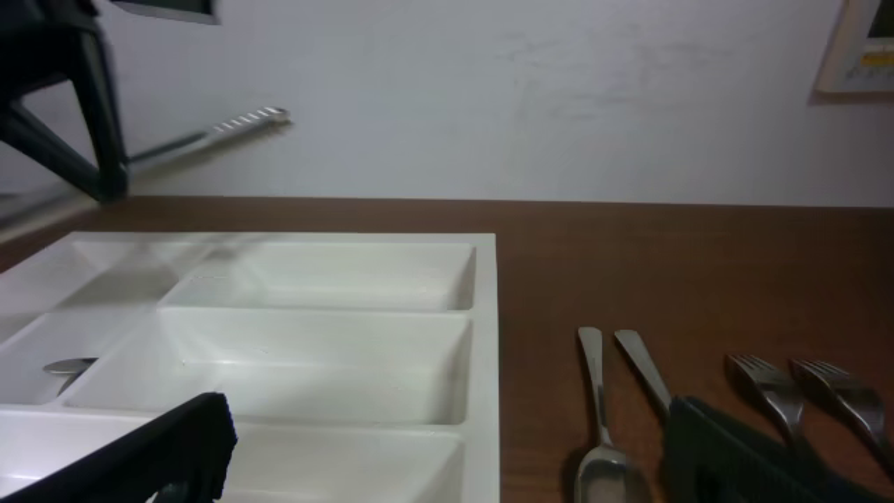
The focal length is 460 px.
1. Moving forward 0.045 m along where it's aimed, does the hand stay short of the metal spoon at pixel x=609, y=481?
yes
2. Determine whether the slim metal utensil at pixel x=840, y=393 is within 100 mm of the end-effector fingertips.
no
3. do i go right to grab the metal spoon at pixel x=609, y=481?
yes
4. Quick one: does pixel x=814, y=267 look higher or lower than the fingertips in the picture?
higher
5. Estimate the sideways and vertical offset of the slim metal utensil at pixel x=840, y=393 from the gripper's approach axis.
0.259 m right, 0.136 m down
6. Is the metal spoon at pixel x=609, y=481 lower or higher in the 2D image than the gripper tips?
lower
